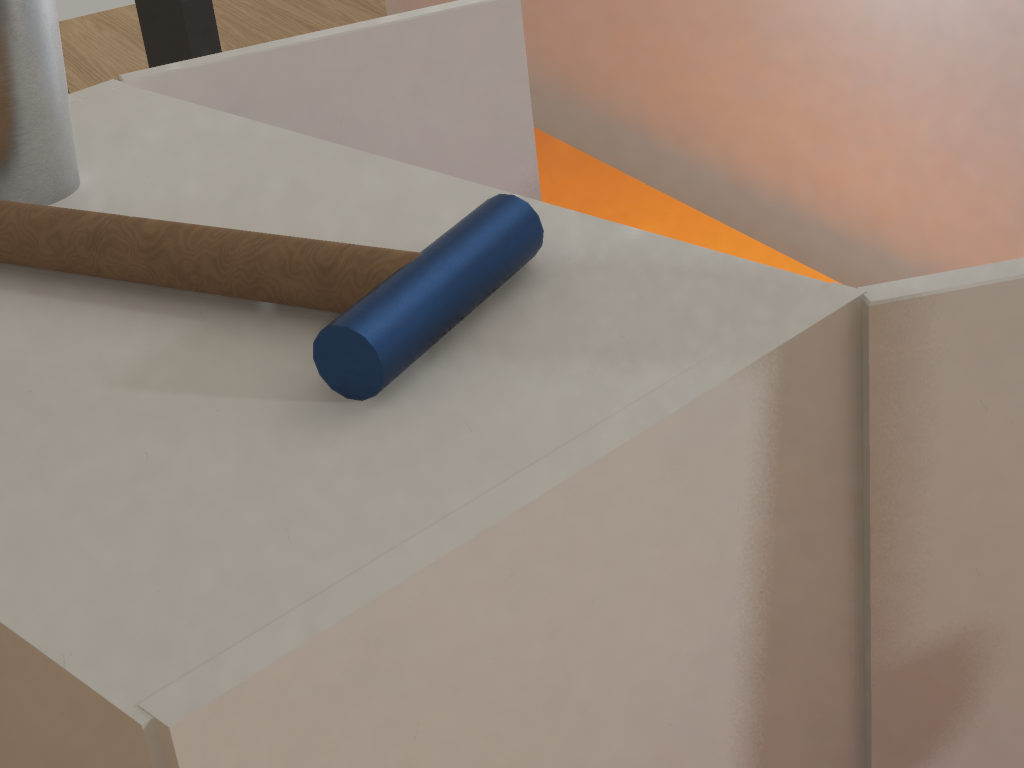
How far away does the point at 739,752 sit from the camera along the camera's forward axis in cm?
59.6

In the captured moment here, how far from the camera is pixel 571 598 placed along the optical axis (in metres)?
0.503

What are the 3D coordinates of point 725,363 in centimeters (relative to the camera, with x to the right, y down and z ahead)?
(6.8, -0.7, 53.7)

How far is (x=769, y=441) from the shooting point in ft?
1.820

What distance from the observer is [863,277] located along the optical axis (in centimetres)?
129.4

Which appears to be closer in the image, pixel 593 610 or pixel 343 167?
pixel 593 610

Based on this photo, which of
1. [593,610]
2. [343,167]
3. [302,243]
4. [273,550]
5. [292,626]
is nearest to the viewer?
[292,626]

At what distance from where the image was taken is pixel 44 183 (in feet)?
2.372

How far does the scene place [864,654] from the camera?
0.641 m

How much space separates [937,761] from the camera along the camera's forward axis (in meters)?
0.664

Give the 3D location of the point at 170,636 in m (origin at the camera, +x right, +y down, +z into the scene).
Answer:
(-0.088, 0.065, 0.439)

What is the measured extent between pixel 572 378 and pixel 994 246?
68.9 cm

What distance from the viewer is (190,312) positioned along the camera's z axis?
615 mm

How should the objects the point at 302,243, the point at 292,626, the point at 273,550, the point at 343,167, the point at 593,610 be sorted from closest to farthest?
1. the point at 292,626
2. the point at 273,550
3. the point at 593,610
4. the point at 302,243
5. the point at 343,167

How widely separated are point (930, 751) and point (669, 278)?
8.65 inches

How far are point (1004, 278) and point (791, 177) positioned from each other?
77.9 centimetres

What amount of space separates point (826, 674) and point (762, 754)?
1.59 inches

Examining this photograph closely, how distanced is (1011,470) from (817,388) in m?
0.092

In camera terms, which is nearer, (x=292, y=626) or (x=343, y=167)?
(x=292, y=626)

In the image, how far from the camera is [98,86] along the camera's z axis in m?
0.873

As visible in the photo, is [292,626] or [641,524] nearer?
[292,626]

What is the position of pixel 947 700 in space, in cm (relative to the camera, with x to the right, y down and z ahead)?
(16.7, 12.2, 65.1)

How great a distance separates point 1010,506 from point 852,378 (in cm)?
8.6
